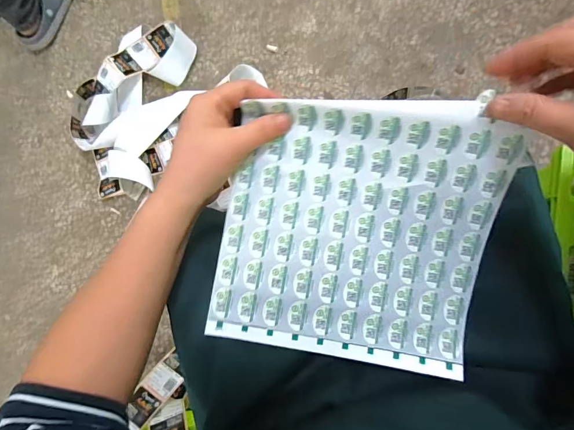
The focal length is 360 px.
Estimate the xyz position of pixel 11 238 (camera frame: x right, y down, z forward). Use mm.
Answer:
(-641, 54, 805)

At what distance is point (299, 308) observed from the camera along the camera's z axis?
29.6 cm

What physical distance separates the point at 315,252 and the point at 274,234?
37mm

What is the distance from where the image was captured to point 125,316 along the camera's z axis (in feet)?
0.87

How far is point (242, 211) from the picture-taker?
298mm

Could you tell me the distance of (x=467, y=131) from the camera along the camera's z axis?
0.26 m

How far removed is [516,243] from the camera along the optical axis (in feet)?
1.07

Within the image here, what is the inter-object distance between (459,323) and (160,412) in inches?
21.05

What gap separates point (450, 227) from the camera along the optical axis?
292 millimetres

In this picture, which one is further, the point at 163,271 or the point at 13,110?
the point at 13,110

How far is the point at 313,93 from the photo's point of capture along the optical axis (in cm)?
76.0

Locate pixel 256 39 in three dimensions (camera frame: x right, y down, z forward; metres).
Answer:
(-0.068, -0.389, 0.782)

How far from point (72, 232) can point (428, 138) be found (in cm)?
80.7

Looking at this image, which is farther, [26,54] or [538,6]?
[26,54]

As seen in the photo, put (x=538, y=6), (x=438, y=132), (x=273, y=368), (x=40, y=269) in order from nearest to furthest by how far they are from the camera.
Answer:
(x=438, y=132), (x=273, y=368), (x=538, y=6), (x=40, y=269)

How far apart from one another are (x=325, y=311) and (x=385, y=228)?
0.08m

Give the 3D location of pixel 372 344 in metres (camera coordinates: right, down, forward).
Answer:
(0.070, 0.107, 0.297)

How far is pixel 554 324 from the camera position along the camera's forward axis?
0.31 metres

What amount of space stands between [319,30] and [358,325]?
676 millimetres

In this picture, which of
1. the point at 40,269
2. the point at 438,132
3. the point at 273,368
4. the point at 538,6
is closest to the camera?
the point at 438,132

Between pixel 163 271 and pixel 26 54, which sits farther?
pixel 26 54

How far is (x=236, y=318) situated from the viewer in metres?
0.29

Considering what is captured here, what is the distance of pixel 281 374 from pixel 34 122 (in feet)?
2.89
